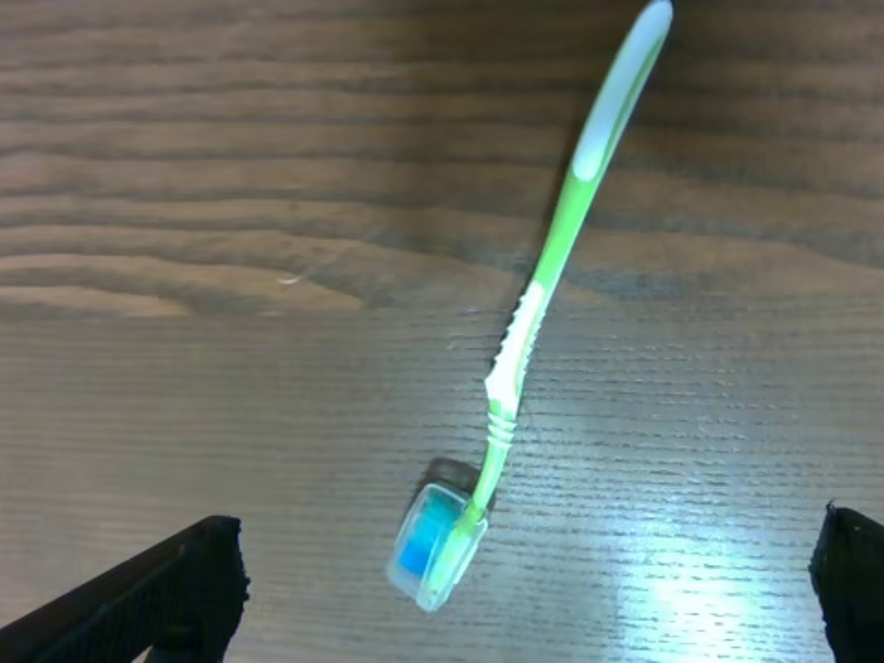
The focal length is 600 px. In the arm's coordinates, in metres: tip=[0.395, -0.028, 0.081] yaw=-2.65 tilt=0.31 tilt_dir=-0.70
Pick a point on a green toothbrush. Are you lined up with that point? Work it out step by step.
Green toothbrush: at (444, 527)
Going straight down, the gripper lands at: (549, 391)
Offset right in the image ≈ -0.030 m
Offset up in the image ≈ -0.041 m
Image right, in the arm's axes = (cos(yaw), sin(yaw)) = (cos(-2.65), sin(-2.65)) = (-0.882, -0.472)
Image up, in the arm's axes = (-sin(yaw), cos(yaw)) = (0.472, -0.882)
Move = offset right × image right + offset up × image up = -0.030 × (-0.882, -0.472) + (-0.041) × (0.472, -0.882) = (0.007, 0.050) m
New position = tip + move = (0.395, -0.028) + (0.007, 0.050) = (0.402, 0.022) m
Distance to move = √(0.007² + 0.050²) = 0.050 m
Lined up (within 0.02 m)? 0.050 ≥ 0.02, so no
